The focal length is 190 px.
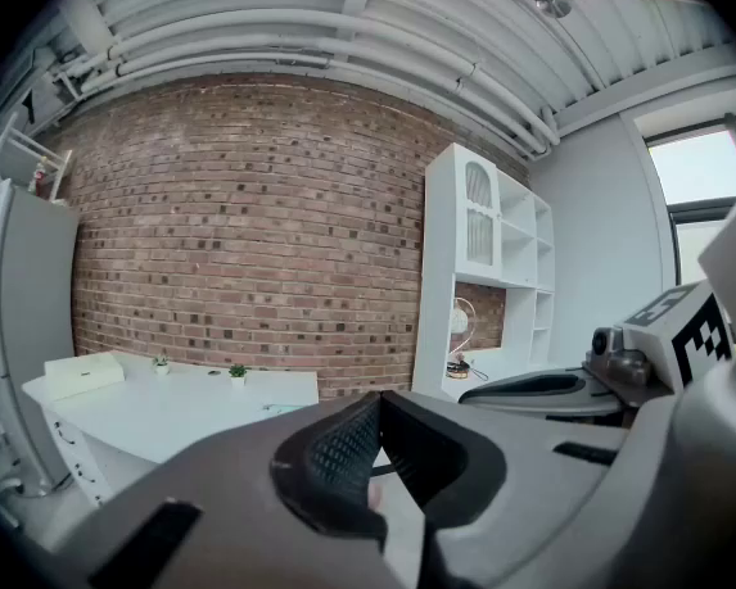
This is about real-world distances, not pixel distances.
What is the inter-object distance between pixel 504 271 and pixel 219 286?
167.0 cm

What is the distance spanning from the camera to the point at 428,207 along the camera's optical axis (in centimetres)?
99.2

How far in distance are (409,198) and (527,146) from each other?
1.512 meters

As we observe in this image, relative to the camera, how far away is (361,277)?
3.254 feet

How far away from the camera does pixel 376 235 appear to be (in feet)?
3.317

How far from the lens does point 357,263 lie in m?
0.984

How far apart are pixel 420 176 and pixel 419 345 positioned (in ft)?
3.368

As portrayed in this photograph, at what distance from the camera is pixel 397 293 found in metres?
1.051

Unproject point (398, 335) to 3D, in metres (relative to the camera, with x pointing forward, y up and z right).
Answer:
(1.060, -0.231, 0.172)

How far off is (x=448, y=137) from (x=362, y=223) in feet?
3.434

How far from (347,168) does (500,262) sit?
0.947 meters

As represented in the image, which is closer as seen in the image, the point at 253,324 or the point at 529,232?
the point at 253,324

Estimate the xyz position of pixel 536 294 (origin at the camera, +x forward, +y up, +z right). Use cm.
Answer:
(103.7, 0.4, 111.6)

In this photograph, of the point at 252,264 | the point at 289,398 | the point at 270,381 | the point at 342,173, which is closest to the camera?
the point at 289,398

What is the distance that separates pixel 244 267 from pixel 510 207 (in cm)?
168.4

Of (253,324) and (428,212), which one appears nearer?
(253,324)

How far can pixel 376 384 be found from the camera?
3.374 feet

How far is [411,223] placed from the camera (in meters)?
1.069

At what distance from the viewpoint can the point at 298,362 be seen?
2.982ft

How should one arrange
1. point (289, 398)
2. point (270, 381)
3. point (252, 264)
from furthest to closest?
point (252, 264), point (270, 381), point (289, 398)

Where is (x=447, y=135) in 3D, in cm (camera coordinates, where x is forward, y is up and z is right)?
(116.2, 121.5, 58.9)

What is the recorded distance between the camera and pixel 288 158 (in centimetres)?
86.5
